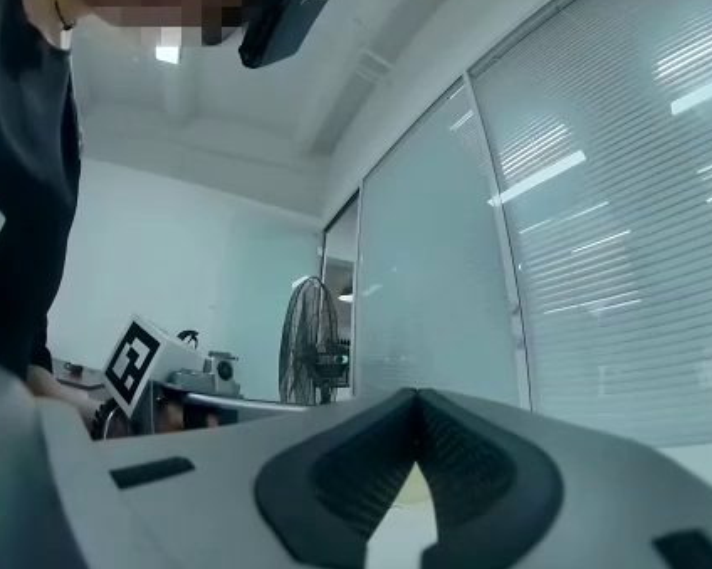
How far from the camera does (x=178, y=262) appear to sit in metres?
2.095

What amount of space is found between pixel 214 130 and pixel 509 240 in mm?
3197

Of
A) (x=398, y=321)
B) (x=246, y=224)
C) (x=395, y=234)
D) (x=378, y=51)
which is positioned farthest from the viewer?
(x=246, y=224)

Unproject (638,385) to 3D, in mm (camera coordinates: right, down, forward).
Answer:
(579, 234, 313)

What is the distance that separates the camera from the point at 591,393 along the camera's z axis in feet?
1.344

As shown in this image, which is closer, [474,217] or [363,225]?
[474,217]

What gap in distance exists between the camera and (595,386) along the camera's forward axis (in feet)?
1.331

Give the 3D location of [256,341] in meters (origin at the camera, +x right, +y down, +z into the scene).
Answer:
(-0.865, 0.488, 2.179)

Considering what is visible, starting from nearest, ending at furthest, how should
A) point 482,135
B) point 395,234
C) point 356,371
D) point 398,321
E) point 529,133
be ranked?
1. point 529,133
2. point 482,135
3. point 398,321
4. point 395,234
5. point 356,371

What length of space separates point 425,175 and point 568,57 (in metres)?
0.800

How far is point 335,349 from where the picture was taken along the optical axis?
1.210m

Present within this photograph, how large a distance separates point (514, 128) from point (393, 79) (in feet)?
5.059

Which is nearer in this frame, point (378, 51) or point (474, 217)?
point (474, 217)

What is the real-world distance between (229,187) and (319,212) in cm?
98.0

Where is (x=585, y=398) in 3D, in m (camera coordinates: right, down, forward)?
(0.525, 0.289, 0.423)

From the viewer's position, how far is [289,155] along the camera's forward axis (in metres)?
2.794

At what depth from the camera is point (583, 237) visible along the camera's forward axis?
1.550 feet

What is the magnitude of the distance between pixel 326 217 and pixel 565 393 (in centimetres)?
242.0

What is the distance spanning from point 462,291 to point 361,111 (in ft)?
7.569

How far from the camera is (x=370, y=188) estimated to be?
5.714 ft

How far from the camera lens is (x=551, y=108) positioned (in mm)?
558

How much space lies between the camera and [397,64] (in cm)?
172.8

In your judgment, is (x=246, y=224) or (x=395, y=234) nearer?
(x=395, y=234)
